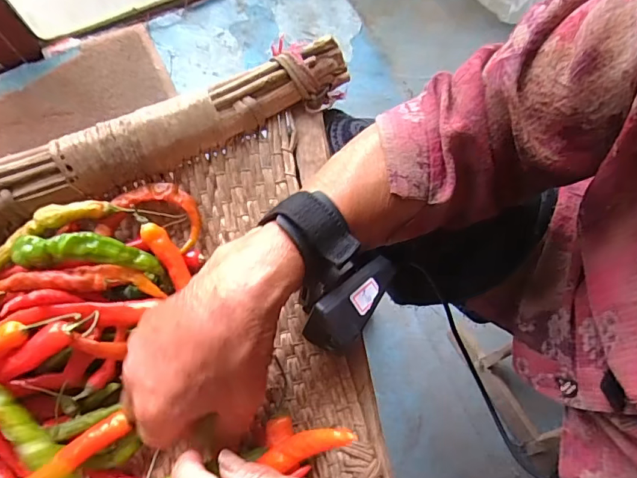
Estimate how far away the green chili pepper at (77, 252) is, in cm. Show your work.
Edges: (10, 251), (160, 263)
Physical size ~ 9.7 cm
Size in the image = sqrt((160 - 10)**2 + (263 - 251)**2) = 150 px
Focal length ~ 450 px
Depth = focal length * physical size / size in the image = 450 * 9.7 / 150 = 29.1 cm
